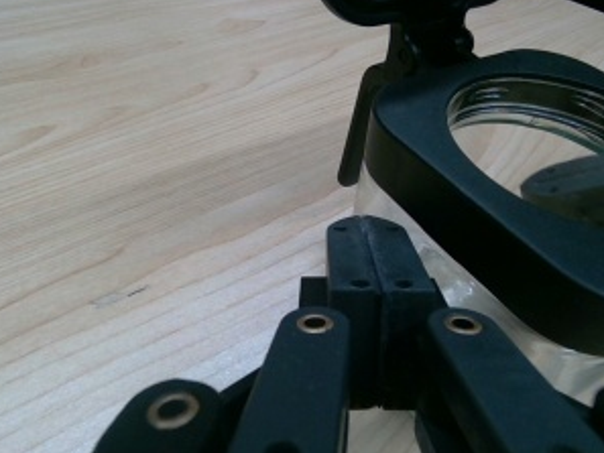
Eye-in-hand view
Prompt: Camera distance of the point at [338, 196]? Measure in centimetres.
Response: 19.9 cm

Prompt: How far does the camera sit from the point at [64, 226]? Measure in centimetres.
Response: 17.7 cm

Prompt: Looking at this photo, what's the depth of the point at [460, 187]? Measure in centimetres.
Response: 7.6 cm

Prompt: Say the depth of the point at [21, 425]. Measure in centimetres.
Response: 12.6 cm

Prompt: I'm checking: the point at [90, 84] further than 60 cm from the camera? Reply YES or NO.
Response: NO

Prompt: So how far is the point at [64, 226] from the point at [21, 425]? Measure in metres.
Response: 0.077 m

